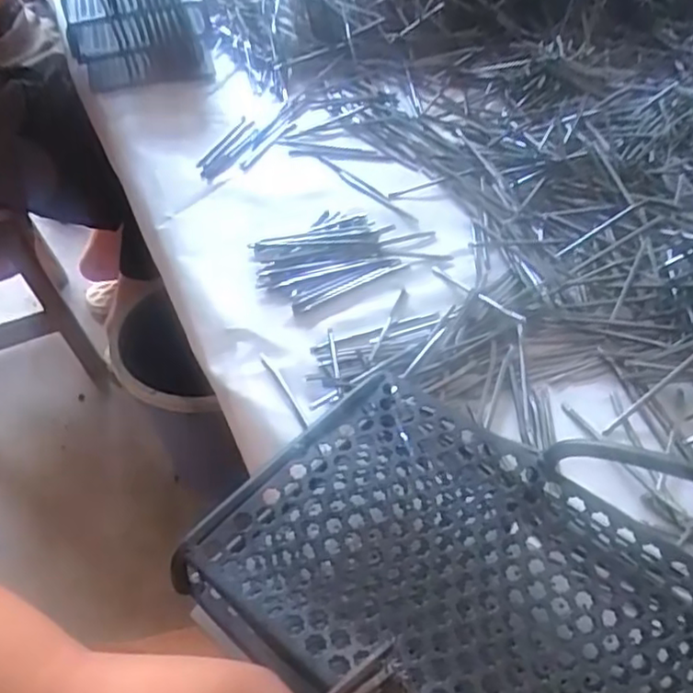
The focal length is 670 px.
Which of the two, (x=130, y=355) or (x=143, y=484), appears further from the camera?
(x=143, y=484)

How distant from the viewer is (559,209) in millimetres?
603

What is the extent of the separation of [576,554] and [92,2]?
2.338 feet

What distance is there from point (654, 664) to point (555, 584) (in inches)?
1.82

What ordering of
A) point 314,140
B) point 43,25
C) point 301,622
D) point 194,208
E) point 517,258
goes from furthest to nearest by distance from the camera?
point 43,25 → point 314,140 → point 194,208 → point 517,258 → point 301,622

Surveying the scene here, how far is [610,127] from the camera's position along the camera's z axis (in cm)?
66.4

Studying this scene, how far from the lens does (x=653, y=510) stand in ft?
1.306

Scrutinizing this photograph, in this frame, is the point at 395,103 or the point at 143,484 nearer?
the point at 395,103

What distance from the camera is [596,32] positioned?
0.819 metres

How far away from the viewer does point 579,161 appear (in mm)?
630

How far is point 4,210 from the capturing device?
887mm

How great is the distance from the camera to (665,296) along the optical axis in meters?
0.515

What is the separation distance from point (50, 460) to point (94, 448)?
0.239 ft

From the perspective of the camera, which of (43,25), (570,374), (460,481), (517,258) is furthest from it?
(43,25)

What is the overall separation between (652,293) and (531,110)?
0.290m

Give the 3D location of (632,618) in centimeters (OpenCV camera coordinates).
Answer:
(12.0, 11.3, 28.1)

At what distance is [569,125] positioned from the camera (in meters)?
0.677

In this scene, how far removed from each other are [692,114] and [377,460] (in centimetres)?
60.2

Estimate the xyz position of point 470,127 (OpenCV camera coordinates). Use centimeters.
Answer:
(13.1, -23.2, 71.4)

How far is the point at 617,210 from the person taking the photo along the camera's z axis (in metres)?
0.578

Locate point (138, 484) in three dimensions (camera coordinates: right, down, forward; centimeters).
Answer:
(-31.0, 20.6, 100.2)

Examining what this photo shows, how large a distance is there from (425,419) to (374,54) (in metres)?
0.643

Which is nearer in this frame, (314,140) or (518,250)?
(518,250)
